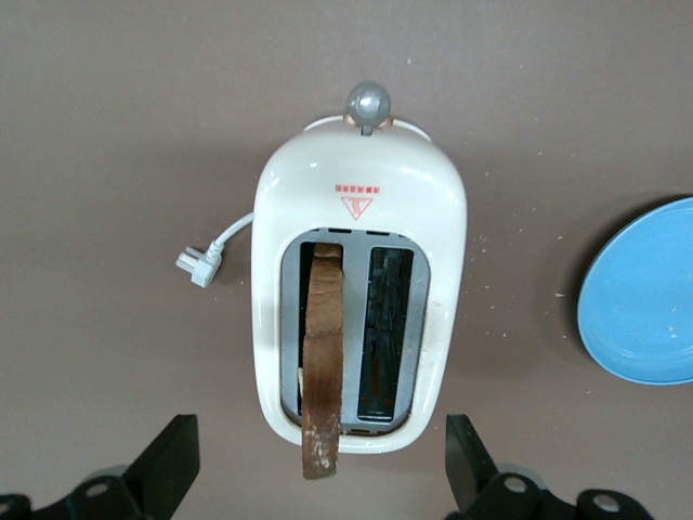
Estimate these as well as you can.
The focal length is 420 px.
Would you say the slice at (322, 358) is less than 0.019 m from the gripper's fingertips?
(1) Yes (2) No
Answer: (2) No
